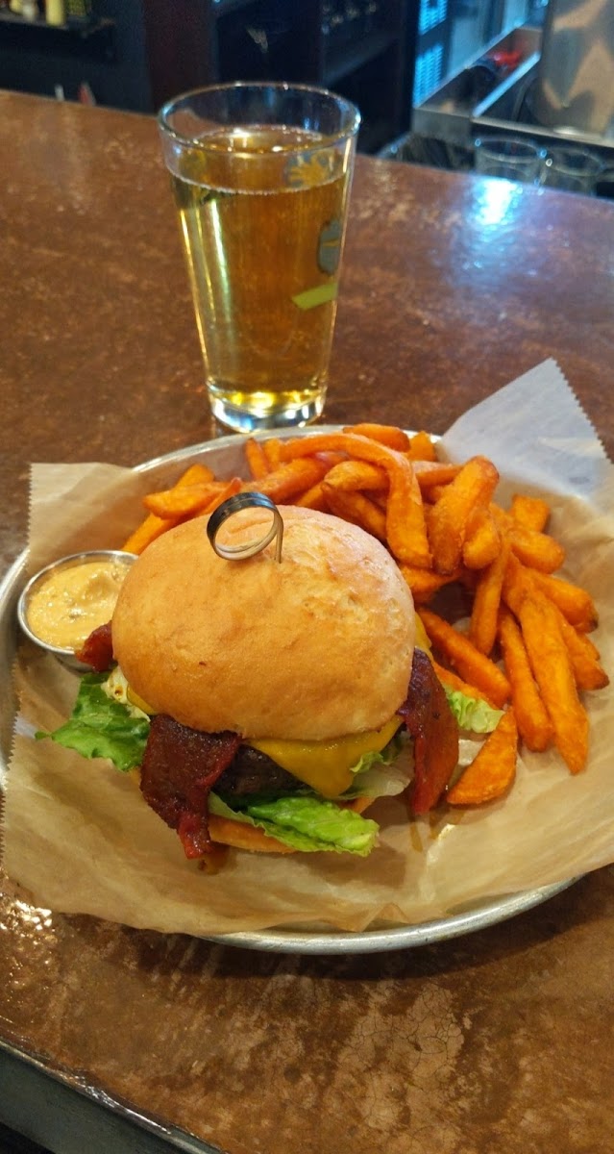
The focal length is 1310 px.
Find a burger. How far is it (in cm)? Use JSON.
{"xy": [265, 687], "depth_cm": 44.2}
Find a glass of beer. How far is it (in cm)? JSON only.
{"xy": [262, 238], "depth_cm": 58.8}
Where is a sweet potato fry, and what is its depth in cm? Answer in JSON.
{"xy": [554, 680], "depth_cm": 49.9}
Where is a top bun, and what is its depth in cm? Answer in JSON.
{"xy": [269, 629], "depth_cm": 44.5}
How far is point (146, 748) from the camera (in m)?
0.47
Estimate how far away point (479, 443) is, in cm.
59.9
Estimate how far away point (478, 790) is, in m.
0.48
